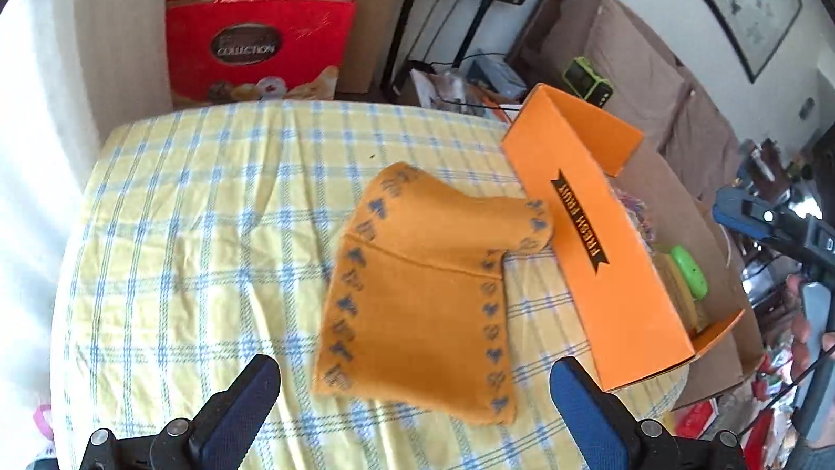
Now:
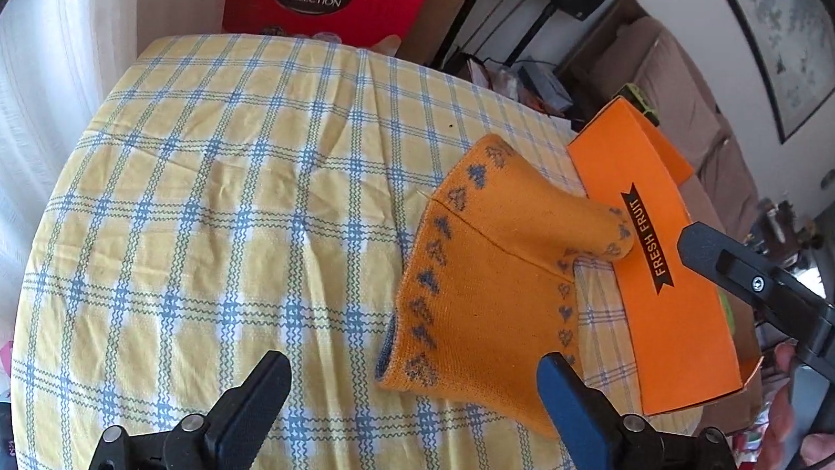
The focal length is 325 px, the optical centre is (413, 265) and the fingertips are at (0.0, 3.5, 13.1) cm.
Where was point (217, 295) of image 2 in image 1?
[194, 341]
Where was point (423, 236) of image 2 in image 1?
[339, 269]
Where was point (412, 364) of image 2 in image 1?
[329, 374]
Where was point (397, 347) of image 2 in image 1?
[317, 363]
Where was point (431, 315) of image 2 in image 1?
[352, 333]
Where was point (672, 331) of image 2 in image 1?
[615, 308]
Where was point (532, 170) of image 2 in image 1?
[438, 186]
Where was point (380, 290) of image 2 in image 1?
[311, 318]
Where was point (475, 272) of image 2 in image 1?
[391, 289]
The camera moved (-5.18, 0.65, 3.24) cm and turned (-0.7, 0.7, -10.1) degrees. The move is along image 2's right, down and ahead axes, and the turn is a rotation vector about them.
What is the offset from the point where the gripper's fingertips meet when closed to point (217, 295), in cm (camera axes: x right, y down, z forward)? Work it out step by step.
Match in image 1: (194, 341)
Lens distortion: too large to triangulate
Estimated depth ≈ 12.2 cm
Right of the camera ≈ -8.5 cm
Down from the camera ≈ 1.3 cm
Offset = (right, down, depth) − fingertips = (-8.5, 1.3, 12.2) − (0.0, 3.5, 13.1) = (-8.5, -2.2, -0.9) cm
Between the fingers? no
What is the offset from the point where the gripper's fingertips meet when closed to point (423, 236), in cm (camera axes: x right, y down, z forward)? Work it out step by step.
Match in image 1: (339, 269)
Lens distortion: small
Corrected for the turn = (339, 269) rotated by (0.7, -0.7, 10.1) degrees = (336, 252)
Shift in x = 336 − 423 = -87 px
Pixels from centre = 336 − 413 = -77 px
Depth = (focal length × move right − pixels from centre × move ahead) ÷ shift = (325 × (-5.18) − (-77) × 3.24) ÷ (-87) = (-1683.5 − (-249.48)) ÷ (-87) = -1434.02 ÷ (-87) = 16.5 cm
Right of the camera = (x − centre x) × depth ÷ focal length = (423 − 413) × 16.5 ÷ 325 = 0.5 cm
Down from the camera = (y − centre y) × depth ÷ focal length = (236 − 265) × 16.5 ÷ 325 = -1.5 cm
Offset = (right, down, depth) − fingertips = (0.5, -1.5, 16.5) − (0.0, 3.5, 13.1) = (0.5, -5.0, 3.4) cm
Between the fingers? no
